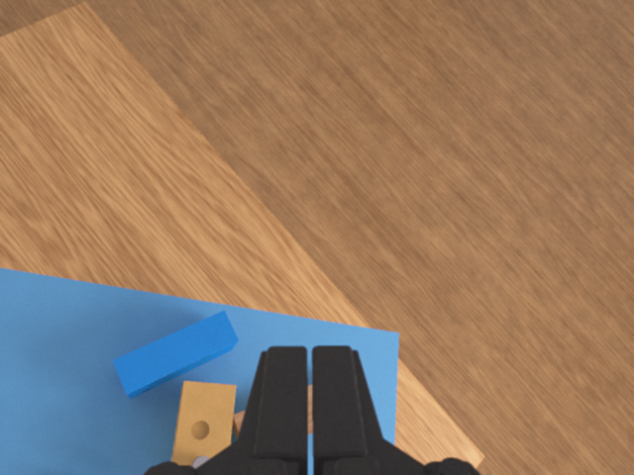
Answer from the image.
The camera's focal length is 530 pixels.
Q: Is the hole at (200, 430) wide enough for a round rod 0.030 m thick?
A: no
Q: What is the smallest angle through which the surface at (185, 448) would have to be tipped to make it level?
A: 0°
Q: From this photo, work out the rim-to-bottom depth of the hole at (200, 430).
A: 0.004 m
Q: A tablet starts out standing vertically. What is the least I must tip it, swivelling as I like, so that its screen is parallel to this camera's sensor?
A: 64°
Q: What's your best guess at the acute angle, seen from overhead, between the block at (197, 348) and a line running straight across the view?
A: 28°
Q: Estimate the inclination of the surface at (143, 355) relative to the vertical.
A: 90°
